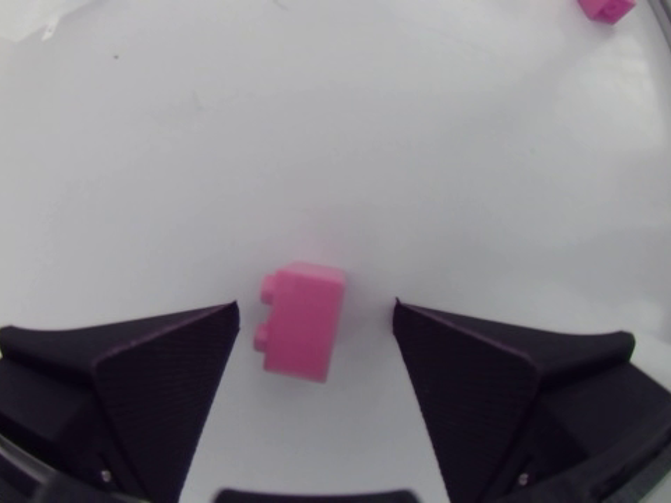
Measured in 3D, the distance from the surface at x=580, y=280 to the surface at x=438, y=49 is 0.12 meters.
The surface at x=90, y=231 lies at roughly 0.12 meters from the camera.
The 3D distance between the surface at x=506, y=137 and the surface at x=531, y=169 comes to 0.02 meters.
